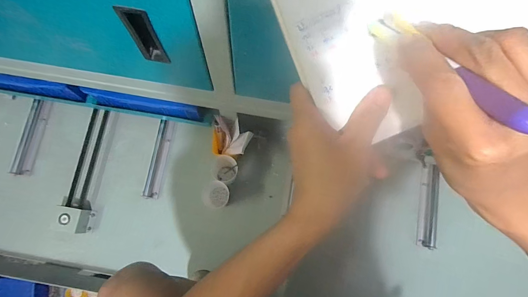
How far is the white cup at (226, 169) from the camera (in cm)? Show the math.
Edge pixels: (225, 154), (225, 184)
Actual span ≈ 7.4 cm
Span in pixels = 184 − 154 = 30 px
Focal length ≈ 290 px
Distance = focal length × actual span / span in pixels = 290 × 7.4 / 30 = 71.5 cm
